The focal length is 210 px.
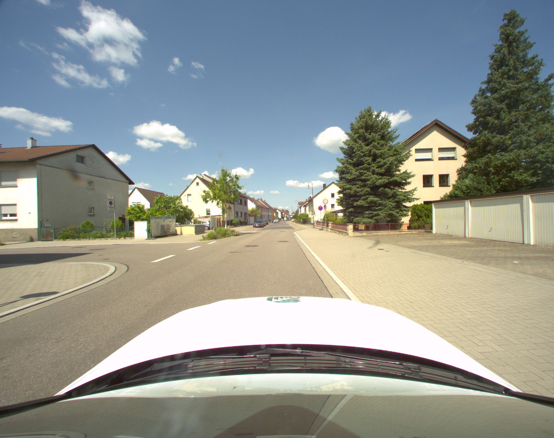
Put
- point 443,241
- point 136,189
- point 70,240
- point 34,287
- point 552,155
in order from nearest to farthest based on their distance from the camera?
point 34,287 < point 443,241 < point 552,155 < point 70,240 < point 136,189

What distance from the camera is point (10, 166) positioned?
61.9ft

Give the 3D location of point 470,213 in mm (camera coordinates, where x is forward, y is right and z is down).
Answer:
(11988, 10986, -248)

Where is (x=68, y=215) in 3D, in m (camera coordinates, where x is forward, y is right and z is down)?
(21.13, -21.69, -0.21)

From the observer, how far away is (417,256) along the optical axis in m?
7.36

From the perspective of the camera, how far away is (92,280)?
228 inches

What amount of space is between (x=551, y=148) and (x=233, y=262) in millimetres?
20451

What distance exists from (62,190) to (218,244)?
1985 centimetres

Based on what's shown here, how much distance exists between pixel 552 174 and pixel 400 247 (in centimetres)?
1276

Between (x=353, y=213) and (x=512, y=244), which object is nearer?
(x=512, y=244)

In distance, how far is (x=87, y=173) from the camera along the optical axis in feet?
76.2

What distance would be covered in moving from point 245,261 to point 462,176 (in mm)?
19624

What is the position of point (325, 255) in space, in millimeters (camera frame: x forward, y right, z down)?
(8571, 1849, 1523)

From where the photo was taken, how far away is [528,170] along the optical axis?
46.5 feet

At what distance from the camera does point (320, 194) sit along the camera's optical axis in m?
52.5

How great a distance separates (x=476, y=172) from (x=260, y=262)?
715 inches

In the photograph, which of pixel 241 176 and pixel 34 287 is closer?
pixel 34 287

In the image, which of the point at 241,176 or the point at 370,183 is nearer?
the point at 370,183

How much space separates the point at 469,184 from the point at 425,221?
15.7ft

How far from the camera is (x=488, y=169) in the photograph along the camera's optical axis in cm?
1479

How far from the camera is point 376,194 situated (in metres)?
16.6

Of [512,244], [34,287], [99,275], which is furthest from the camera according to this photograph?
[512,244]

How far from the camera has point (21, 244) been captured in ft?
58.3
